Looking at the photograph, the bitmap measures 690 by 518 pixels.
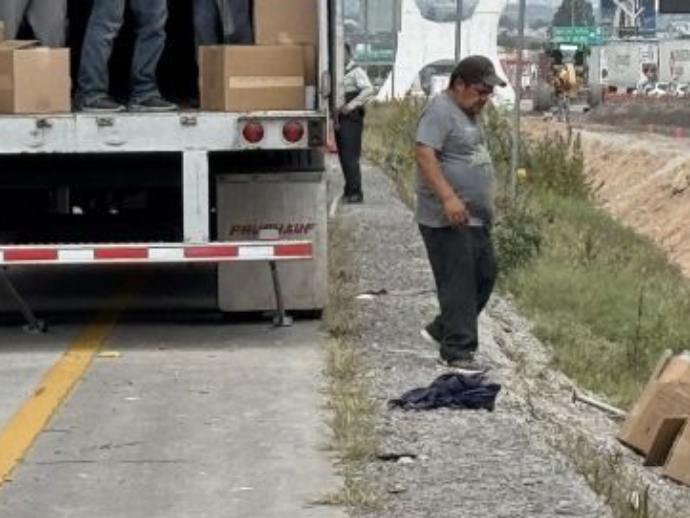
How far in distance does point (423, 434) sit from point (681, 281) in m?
15.1

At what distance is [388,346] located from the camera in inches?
566

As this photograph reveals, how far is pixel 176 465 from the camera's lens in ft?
34.2

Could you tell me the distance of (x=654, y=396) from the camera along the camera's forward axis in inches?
473

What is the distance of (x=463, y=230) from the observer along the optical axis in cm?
1293

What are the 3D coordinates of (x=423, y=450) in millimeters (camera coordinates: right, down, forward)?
(314, 764, 10505)

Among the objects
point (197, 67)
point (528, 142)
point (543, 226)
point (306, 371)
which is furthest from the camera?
point (528, 142)

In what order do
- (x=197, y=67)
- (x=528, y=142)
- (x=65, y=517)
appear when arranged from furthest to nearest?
(x=528, y=142), (x=197, y=67), (x=65, y=517)

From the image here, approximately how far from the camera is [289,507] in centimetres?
938

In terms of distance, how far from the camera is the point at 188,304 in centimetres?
1674

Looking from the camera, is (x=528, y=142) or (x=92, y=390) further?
(x=528, y=142)

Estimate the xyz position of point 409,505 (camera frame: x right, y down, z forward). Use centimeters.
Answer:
(23, 87, 925)

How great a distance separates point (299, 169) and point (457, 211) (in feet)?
8.02

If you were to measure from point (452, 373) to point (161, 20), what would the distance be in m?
4.17

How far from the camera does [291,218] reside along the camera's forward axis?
1488 centimetres

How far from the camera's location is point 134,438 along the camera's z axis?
1111 cm

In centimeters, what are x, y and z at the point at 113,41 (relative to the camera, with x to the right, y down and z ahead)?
(-135, -128, 1547)

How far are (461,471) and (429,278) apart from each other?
8.15 metres

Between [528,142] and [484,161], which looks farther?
[528,142]

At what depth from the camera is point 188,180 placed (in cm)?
1439

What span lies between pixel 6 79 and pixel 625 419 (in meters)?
4.08

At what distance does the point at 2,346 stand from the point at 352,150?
42.3 ft

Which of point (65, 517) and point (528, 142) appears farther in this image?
point (528, 142)
